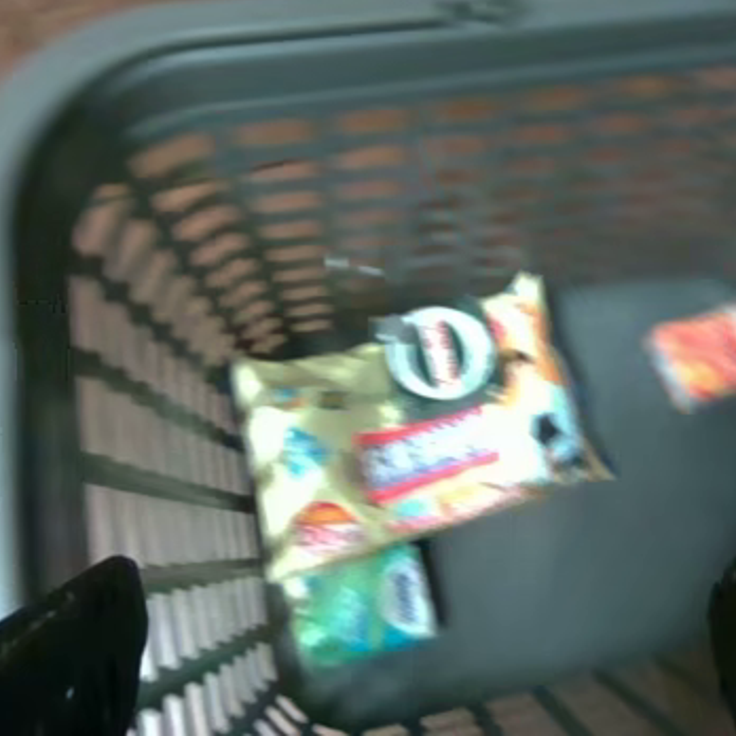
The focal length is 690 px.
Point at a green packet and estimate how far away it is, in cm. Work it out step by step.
Location: (360, 601)
Endpoints: (293, 626), (428, 589)
Span in the image = √((428 − 293)² + (626 − 589)²) = 140 px
Physical span ≈ 7.6 cm
Depth = focal length × physical span / span in the image = 690 × 7.6 / 140 = 37.5 cm
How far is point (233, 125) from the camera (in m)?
0.239
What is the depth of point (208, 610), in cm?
29.5
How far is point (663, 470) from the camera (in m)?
0.435
